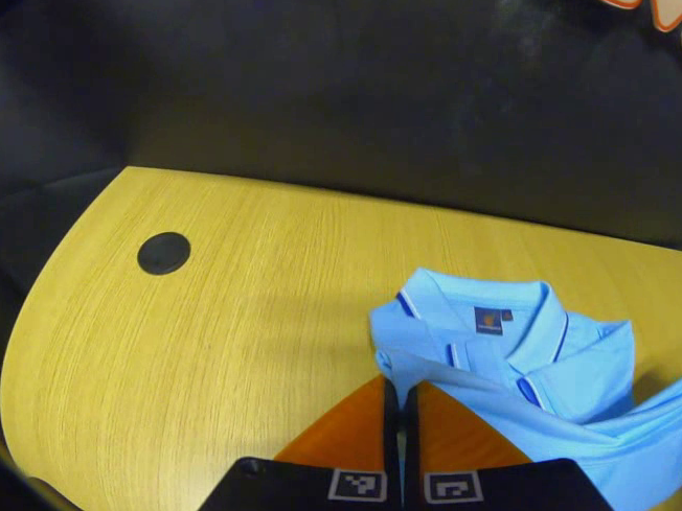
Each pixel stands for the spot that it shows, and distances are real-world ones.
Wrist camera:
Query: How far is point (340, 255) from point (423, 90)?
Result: approx 7 inches
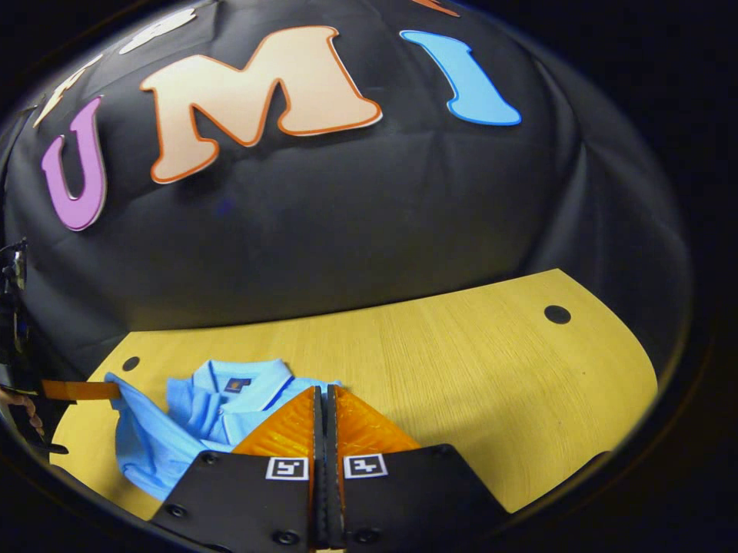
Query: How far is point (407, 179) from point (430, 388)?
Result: approx 13 inches
